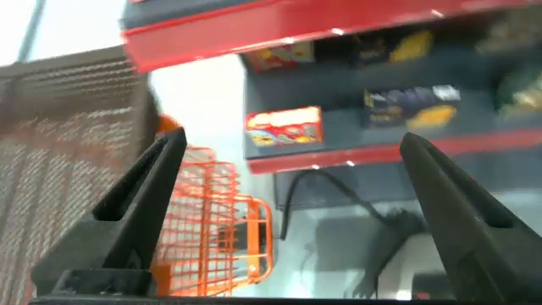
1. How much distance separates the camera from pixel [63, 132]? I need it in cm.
About 42.0 centimeters.
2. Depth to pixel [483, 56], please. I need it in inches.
About 24.7 inches.
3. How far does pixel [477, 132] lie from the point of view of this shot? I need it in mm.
About 581 millimeters.
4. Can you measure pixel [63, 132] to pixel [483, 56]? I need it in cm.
About 85.1 centimeters.
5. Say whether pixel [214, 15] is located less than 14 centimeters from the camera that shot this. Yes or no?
No.
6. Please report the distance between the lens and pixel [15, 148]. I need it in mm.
About 421 millimeters.
